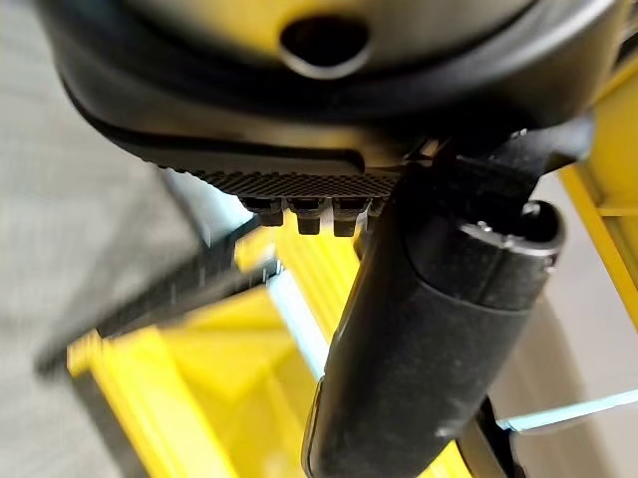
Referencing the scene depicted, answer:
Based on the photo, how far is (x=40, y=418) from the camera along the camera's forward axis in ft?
1.60

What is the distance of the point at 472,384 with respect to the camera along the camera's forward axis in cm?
7.3

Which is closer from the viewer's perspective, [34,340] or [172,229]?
[34,340]

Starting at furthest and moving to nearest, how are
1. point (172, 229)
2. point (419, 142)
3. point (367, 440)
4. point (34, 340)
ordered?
point (172, 229) > point (34, 340) > point (367, 440) > point (419, 142)

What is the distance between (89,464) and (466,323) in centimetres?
73.3

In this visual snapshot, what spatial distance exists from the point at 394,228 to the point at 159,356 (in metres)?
0.57

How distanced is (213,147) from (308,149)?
1.9cm

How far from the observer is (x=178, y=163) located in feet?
0.22

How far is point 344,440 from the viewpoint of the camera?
89mm

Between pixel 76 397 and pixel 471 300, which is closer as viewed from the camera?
pixel 471 300

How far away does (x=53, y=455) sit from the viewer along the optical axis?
0.48 metres

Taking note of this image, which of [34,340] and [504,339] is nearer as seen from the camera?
[504,339]

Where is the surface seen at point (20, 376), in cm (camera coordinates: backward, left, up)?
(-48.9, 52.3, -21.0)

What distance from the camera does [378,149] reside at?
6.0 cm

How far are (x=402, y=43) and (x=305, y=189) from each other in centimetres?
5.0

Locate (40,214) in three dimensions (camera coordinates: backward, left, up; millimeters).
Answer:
(-627, 620, 78)

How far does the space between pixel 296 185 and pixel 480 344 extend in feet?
0.20

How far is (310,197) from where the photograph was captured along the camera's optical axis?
0.10m

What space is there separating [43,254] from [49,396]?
0.905 feet

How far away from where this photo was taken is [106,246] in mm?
712

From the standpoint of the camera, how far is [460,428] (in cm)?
8.1

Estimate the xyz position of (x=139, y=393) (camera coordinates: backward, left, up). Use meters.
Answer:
(-0.456, 0.297, -0.217)

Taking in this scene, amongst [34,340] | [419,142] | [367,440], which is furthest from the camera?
[34,340]
